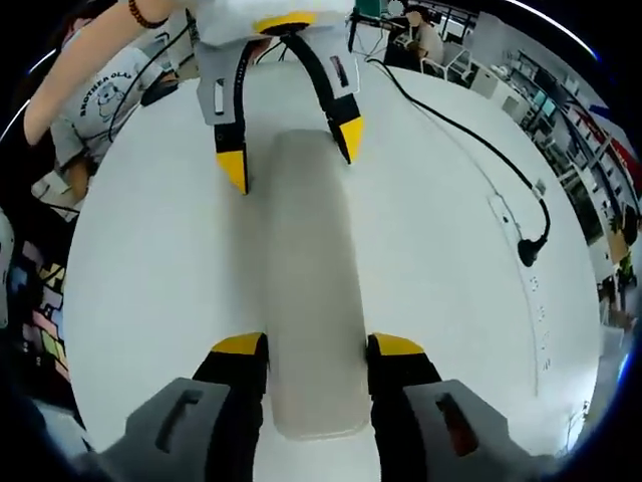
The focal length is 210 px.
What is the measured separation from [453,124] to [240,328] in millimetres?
363

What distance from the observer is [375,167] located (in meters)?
0.203

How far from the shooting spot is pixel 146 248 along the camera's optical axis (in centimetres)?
14.7

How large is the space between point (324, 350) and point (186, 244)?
0.451ft

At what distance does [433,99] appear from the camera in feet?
1.049

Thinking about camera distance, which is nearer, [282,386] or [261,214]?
[282,386]

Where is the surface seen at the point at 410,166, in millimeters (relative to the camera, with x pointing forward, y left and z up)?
(209, -103, 83)

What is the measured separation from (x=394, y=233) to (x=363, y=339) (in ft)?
0.329

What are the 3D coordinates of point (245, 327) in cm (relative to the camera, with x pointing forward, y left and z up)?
(13.0, 5.0, -5.9)

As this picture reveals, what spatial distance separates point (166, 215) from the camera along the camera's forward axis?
0.163 meters

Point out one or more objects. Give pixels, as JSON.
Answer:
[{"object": "grey shirt", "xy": [100, 90]}, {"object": "plug", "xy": [527, 246]}]

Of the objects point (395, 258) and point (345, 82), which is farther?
point (395, 258)

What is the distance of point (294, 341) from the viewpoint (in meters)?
0.095

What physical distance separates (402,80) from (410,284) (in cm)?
45.3

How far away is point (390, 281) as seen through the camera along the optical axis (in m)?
0.152

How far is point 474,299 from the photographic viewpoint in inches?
5.82

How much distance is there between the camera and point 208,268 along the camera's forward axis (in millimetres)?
145

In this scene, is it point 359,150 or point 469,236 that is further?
point 359,150
